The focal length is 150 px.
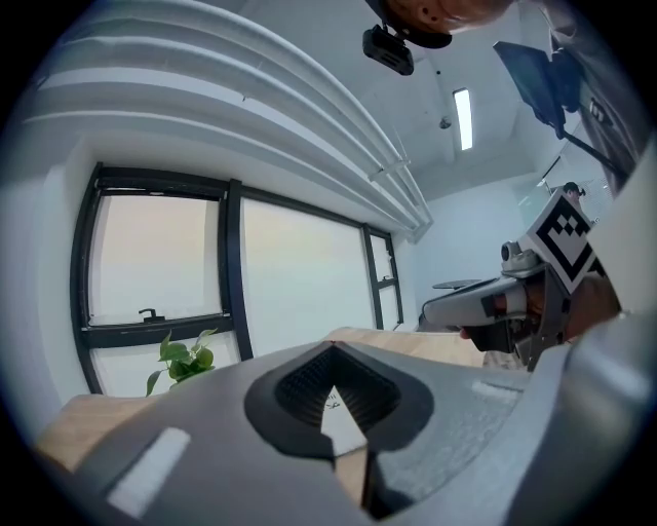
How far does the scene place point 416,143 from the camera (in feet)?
6.99

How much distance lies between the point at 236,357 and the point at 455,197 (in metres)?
4.00

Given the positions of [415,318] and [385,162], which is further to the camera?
[415,318]

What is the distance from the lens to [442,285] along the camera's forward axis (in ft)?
6.60

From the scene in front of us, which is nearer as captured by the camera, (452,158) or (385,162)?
(385,162)

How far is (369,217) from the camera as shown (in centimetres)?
184.9

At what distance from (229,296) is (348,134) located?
4.171 feet

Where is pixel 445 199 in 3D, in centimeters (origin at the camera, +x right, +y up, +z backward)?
(235.7, 134.3, -264.2)

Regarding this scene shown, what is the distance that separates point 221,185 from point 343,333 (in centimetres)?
117.8

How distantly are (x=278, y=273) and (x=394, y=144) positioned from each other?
285.2 centimetres

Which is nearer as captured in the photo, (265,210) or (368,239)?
(265,210)

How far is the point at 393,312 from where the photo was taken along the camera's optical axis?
237.9cm

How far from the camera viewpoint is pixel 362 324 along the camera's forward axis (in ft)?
5.64

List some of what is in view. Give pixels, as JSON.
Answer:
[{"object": "ceiling strip light", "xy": [462, 119]}]

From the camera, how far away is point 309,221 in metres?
1.39

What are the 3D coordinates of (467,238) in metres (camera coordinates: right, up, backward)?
(2.566, 0.486, -2.335)

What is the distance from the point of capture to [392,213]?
2.14 metres

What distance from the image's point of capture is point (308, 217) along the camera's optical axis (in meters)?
1.39
